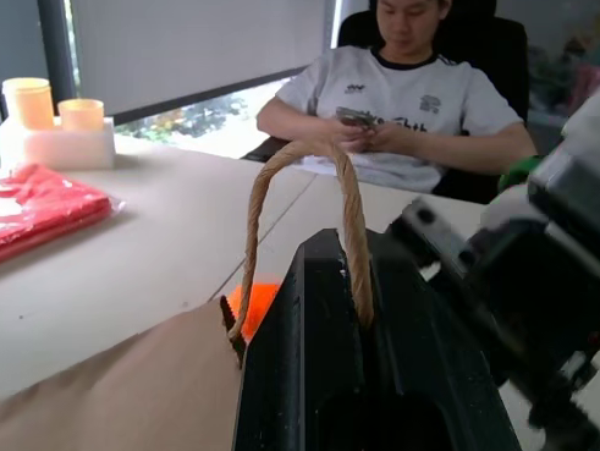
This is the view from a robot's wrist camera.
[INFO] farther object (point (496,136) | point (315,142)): point (496,136)
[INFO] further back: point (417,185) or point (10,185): point (417,185)
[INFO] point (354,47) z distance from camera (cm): 116.0
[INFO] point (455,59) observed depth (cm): 113.8
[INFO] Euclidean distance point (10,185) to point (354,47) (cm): 85.6
